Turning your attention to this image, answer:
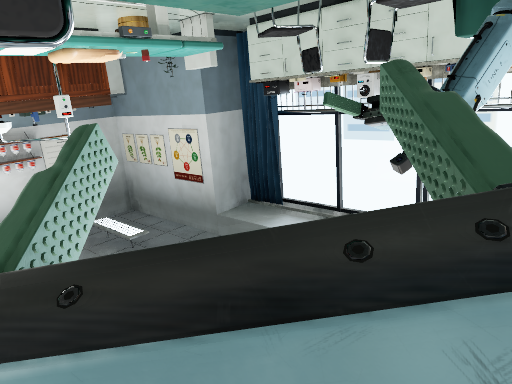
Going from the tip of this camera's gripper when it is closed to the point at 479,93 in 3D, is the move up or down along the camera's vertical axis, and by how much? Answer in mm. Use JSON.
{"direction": "up", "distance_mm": 133}

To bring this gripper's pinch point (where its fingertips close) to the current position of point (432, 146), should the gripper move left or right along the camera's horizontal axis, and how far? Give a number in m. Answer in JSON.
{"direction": "right", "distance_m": 0.054}

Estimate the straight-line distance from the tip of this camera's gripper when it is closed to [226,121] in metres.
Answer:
6.170

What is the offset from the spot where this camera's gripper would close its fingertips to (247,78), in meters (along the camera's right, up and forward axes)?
(-0.133, 1.832, 5.963)

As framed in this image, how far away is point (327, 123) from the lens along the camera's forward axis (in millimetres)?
10200

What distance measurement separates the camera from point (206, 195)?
6.354m

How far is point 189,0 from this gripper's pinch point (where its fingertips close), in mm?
690

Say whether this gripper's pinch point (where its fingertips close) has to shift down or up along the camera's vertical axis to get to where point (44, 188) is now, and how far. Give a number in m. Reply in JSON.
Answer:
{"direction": "down", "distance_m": 0.029}

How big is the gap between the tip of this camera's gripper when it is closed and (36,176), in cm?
7.5

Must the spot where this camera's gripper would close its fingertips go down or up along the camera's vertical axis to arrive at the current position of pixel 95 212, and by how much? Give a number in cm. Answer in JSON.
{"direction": "down", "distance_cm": 3.8}

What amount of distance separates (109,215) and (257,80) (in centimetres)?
465.6

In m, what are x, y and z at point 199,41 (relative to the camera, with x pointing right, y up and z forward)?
(-0.523, 1.393, 3.448)

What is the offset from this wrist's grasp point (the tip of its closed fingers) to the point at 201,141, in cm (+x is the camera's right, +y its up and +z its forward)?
(-88.3, 79.4, 593.3)

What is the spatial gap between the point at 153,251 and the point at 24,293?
0.025 metres

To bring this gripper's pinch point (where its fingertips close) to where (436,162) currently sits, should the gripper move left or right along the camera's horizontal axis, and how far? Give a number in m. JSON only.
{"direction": "right", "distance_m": 0.055}

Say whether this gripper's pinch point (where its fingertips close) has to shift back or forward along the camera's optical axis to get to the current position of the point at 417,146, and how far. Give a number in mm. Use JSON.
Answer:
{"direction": "back", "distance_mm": 36}

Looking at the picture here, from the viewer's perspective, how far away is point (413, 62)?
3.790m

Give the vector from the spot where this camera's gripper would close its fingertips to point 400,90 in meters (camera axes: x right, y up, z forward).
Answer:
(0.054, 0.002, -0.029)

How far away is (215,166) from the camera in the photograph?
20.128 feet

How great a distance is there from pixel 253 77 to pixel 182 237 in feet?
9.622
